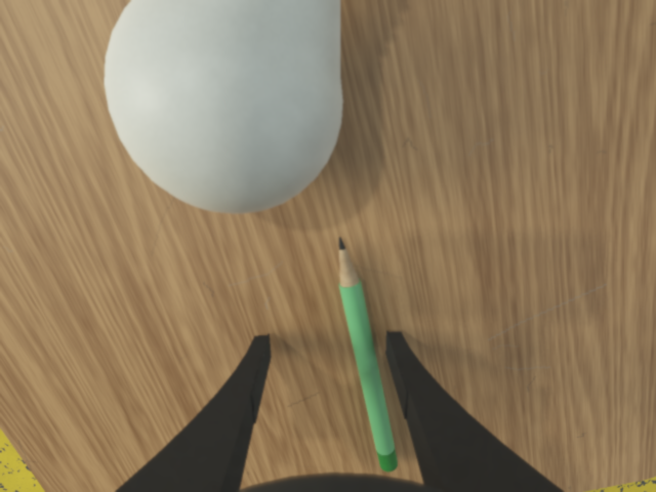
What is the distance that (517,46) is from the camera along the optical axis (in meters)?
0.104

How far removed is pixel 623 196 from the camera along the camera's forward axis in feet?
0.389

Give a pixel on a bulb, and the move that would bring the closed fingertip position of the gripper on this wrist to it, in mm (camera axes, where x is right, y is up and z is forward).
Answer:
[228, 96], offset (-17, 63, -72)

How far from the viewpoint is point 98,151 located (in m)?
0.112

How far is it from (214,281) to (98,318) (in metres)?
0.047

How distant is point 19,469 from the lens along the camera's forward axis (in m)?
0.156

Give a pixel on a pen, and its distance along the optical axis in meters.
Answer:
[366,361], 0.129 meters

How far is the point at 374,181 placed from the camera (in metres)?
0.116

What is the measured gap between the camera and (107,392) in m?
0.141

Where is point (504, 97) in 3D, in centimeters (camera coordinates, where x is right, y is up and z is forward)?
(5.5, 4.6, 10.8)

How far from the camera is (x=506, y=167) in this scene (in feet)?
0.377

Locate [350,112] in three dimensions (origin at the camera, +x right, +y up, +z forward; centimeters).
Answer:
(0.7, 4.2, 10.9)

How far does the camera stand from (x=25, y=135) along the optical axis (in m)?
0.110
